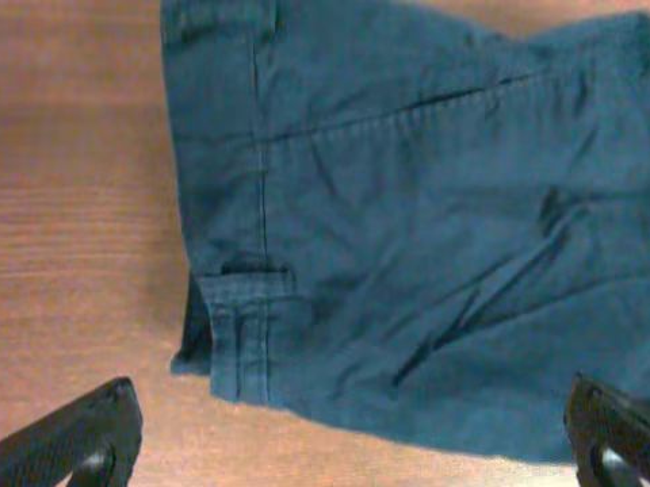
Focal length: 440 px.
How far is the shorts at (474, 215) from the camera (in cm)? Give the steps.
Actual size ~ 26.9 cm
Edges: (471, 452), (478, 28)
Size in the image = sqrt((478 - 471)**2 + (452 - 28)**2) = 424 px
Distance = focal length * actual size / size in the image = 440 * 26.9 / 424 = 27.9 cm
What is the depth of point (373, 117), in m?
0.279
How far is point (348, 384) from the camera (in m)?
0.255
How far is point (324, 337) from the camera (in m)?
0.256
